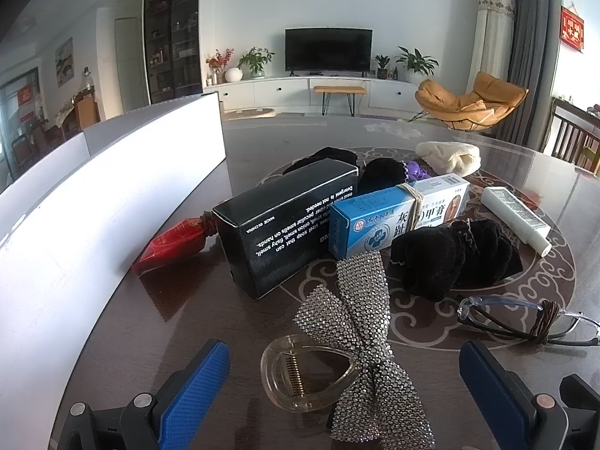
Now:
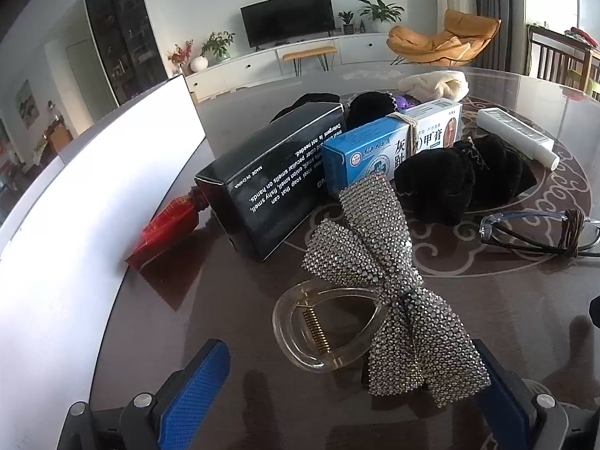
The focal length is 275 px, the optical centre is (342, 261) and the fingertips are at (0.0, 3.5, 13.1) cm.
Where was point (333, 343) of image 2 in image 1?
[307, 388]
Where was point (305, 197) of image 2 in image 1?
[307, 249]
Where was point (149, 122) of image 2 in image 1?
[176, 134]
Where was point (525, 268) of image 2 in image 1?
[494, 348]
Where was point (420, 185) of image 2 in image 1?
[413, 261]
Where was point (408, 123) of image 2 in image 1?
[414, 198]
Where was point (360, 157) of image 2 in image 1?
[364, 224]
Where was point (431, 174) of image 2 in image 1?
[425, 255]
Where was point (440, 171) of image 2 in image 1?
[434, 253]
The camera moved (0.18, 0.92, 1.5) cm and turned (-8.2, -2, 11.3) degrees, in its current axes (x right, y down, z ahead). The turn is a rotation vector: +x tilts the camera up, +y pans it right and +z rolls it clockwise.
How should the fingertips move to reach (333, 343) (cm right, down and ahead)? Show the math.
In image 1: (307, 388)
Lens distortion: small
Corrected for the turn = (307, 388) rotated by (8.2, 2, -11.3) degrees = (339, 346)
Shift in x = 339 - 333 = 6 px, too small to triangulate
Estimated depth ~ 12.0 cm
Right of the camera = (x - centre x) * depth / focal length = (333 - 342) * 12.0 / 275 = -0.4 cm
Down from the camera = (y - centre y) * depth / focal length = (343 - 261) * 12.0 / 275 = 3.6 cm
From the fingertips = (right, down, depth) - fingertips = (-0.4, 3.6, 12.0) - (0.0, 3.5, 13.1) = (-0.4, 0.1, -1.1) cm
Between the fingers? yes
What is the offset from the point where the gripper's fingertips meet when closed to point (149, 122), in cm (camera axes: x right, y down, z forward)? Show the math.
In image 1: (176, 134)
Lens distortion: too large to triangulate
Estimated depth ~ 18.5 cm
Right of the camera ~ -18.0 cm
Down from the camera ~ -13.0 cm
From the fingertips = (right, down, depth) - fingertips = (-18.0, -13.0, 18.5) - (0.0, 3.5, 13.1) = (-18.0, -16.5, 5.4) cm
Between the fingers? no
